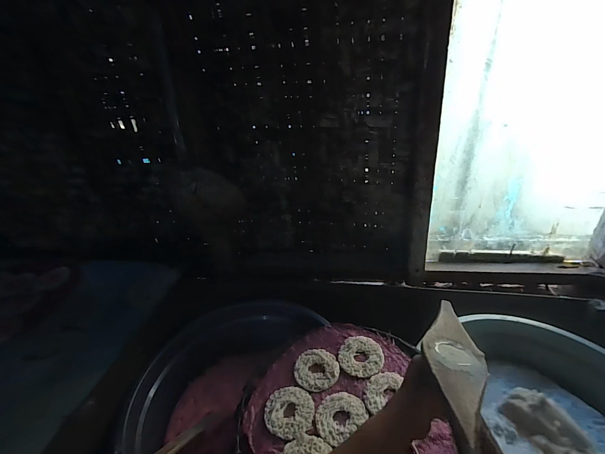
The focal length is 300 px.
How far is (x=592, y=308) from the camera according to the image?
0.622m

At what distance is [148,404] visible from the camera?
55.9 centimetres

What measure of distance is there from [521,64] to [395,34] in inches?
54.76

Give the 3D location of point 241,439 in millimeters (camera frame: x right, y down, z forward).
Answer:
(-93, 321, 449)

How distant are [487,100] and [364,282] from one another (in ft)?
5.015

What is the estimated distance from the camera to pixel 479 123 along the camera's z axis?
1.866 m

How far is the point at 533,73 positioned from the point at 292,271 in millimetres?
1640

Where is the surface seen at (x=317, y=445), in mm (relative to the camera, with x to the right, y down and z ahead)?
(21, 317, 432)

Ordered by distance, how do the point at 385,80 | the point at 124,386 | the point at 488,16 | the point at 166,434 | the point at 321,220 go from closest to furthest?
the point at 124,386 → the point at 166,434 → the point at 385,80 → the point at 321,220 → the point at 488,16

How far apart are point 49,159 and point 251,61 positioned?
2.155 feet

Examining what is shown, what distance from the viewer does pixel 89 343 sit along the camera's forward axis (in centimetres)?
64.4

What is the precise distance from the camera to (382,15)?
0.612 m

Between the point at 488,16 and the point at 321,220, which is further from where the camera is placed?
the point at 488,16

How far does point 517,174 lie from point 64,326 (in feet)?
7.652

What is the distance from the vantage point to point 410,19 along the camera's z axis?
23.68 inches

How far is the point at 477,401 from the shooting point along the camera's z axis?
0.275m

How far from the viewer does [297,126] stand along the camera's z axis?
0.748 m

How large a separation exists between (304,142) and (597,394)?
2.559ft

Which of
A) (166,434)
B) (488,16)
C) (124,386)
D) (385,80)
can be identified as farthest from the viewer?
(488,16)

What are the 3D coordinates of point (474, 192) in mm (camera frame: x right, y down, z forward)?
(1202, -243, 2081)

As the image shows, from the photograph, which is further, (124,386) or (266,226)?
(266,226)

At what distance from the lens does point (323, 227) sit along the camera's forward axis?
0.895 metres

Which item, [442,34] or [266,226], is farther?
[266,226]
